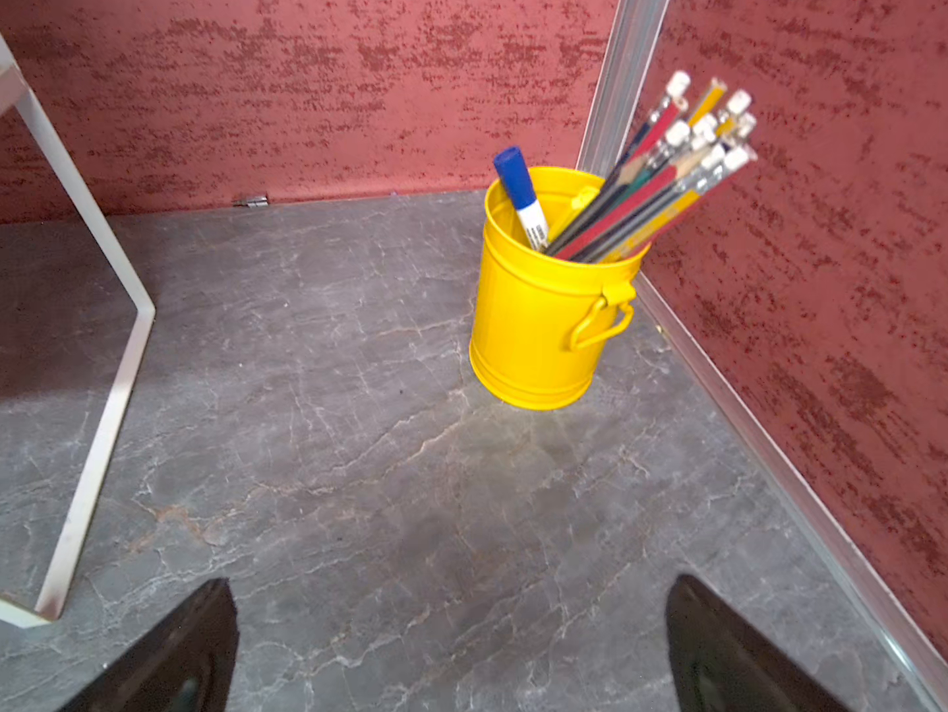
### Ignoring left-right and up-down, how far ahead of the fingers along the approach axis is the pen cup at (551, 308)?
Estimated 16.4 cm.

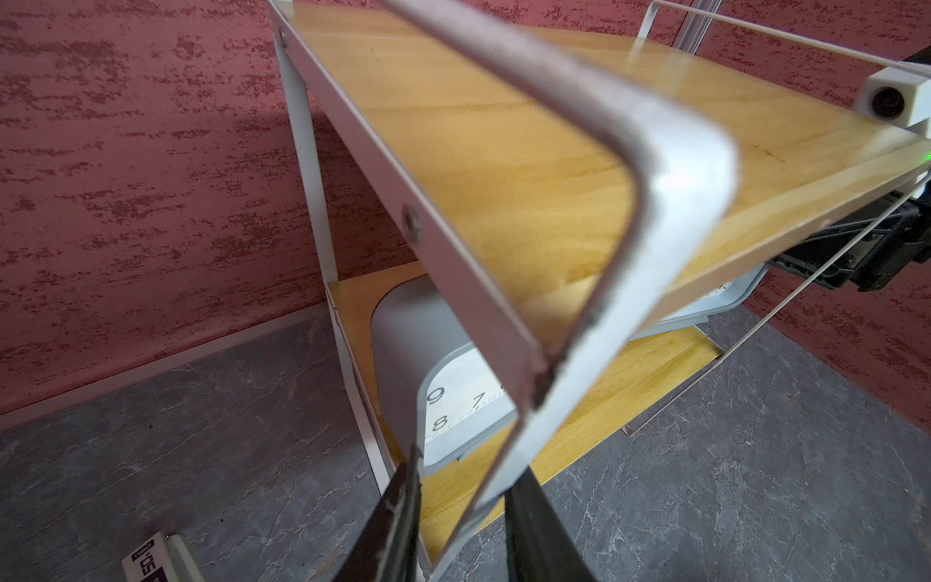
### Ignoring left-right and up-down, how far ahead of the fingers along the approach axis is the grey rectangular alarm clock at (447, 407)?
Estimated 5.1 cm.

